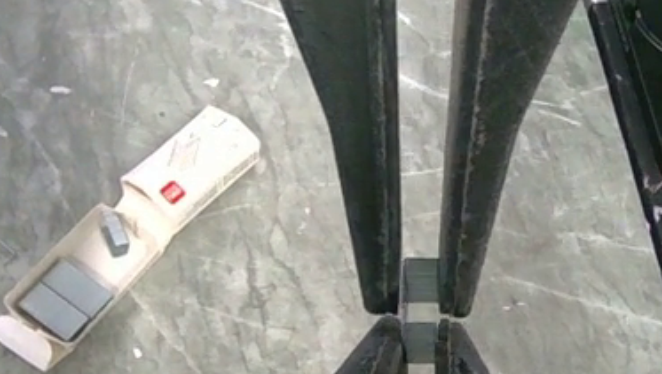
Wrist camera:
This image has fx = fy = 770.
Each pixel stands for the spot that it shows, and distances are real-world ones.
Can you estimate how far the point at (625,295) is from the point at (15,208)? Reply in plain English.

The 3D distance between the point at (15,208) and the point at (625,295) comes to 281 mm.

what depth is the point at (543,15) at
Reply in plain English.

The distance between the camera and the point at (543,15) comes out to 96 mm.

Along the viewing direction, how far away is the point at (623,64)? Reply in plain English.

The point at (623,64) sits 421 mm from the camera.

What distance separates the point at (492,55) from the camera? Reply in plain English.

Looking through the camera, the point at (492,55) is about 100 mm away.

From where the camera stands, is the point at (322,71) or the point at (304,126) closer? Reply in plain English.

Measured from the camera, the closer of the point at (322,71) and the point at (304,126) is the point at (322,71).

